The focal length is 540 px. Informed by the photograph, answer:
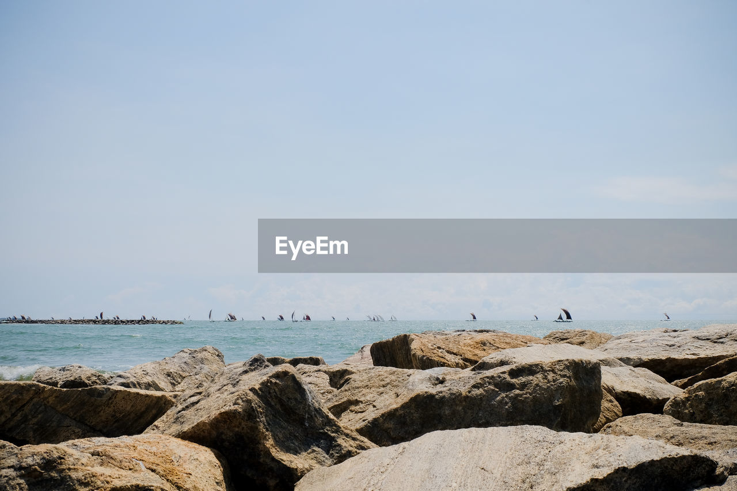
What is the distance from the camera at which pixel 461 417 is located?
4277 millimetres

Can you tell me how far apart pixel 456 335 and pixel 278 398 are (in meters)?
5.29

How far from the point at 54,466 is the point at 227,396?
1.41 metres

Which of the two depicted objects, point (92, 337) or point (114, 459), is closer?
point (114, 459)

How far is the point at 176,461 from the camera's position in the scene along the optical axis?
302cm

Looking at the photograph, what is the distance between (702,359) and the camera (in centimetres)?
719

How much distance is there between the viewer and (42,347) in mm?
28766

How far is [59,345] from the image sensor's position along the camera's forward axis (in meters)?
30.2

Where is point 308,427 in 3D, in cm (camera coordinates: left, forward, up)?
(43, 385, -131)

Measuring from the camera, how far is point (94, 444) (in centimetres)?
300

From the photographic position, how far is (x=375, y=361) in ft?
28.8

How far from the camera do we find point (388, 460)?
313cm

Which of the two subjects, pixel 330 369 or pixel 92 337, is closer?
pixel 330 369

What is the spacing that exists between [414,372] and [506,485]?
2.48 meters

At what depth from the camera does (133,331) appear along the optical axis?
199ft

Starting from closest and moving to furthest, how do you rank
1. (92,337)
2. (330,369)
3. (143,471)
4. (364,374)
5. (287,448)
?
(143,471) < (287,448) < (364,374) < (330,369) < (92,337)

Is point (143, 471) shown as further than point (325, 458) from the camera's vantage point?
No

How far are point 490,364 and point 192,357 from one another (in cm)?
622

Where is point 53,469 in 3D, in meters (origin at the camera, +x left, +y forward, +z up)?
(1.49, 2.54, -1.06)

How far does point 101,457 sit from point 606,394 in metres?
4.42

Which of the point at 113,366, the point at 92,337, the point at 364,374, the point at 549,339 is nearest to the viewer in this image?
the point at 364,374

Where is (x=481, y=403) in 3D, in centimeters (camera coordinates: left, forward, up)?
(-90, 427, -126)

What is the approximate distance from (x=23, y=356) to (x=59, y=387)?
21.2m
